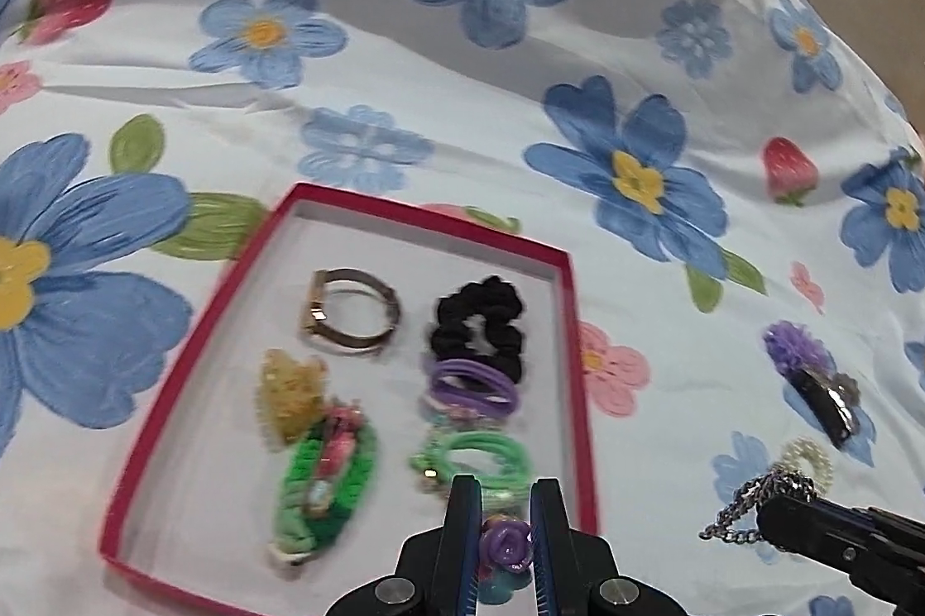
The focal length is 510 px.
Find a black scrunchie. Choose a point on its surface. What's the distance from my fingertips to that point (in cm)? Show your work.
Where the fingertips would meet: pixel (502, 496), depth ≈ 13.1 cm
Black scrunchie: pixel (492, 299), depth ≈ 31.7 cm
Ahead = object depth - fingertip depth = 31.7 - 13.1 = 18.6 cm
Right of the fingertips ≈ -0.6 cm
Down from the fingertips ≈ -7.4 cm
Straight-line distance = √(ahead² + right² + down²) = √(18.6² + (-0.6)² + (-7.4)²) = 20.0 cm
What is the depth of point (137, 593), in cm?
15.5
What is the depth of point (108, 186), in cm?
25.8
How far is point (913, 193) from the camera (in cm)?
62.7
